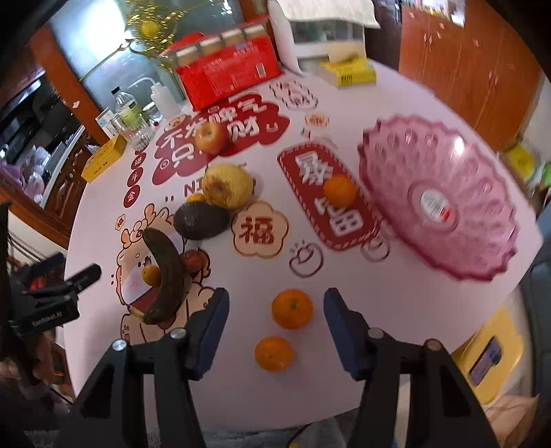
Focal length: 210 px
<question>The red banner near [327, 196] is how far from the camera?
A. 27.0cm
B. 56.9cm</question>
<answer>A</answer>
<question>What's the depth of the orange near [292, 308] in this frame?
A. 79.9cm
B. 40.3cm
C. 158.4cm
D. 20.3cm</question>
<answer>D</answer>
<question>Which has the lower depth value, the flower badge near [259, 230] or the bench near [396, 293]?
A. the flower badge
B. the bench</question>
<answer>B</answer>
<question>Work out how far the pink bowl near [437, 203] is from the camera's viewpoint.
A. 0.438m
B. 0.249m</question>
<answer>B</answer>
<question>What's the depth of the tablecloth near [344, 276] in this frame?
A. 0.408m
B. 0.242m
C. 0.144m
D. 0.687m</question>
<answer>B</answer>
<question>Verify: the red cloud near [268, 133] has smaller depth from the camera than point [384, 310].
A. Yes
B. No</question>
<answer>B</answer>
